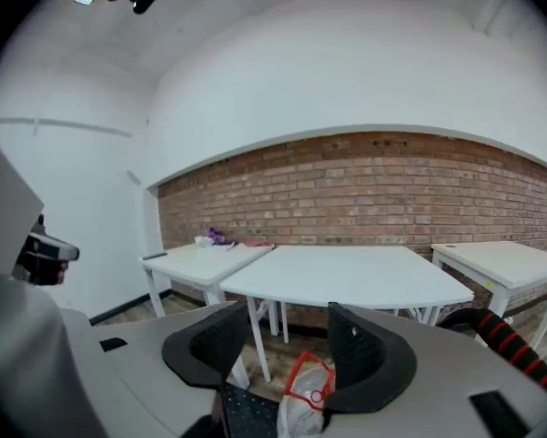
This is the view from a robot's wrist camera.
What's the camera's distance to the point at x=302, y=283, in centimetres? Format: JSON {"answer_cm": 44.5}
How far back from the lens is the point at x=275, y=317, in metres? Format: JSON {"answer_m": 1.011}
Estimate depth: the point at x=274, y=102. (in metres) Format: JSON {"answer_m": 0.821}
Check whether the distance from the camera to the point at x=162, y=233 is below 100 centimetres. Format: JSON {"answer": false}
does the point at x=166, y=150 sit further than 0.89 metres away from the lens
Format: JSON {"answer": true}
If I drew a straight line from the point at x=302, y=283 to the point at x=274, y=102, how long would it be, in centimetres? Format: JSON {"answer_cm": 102.1}
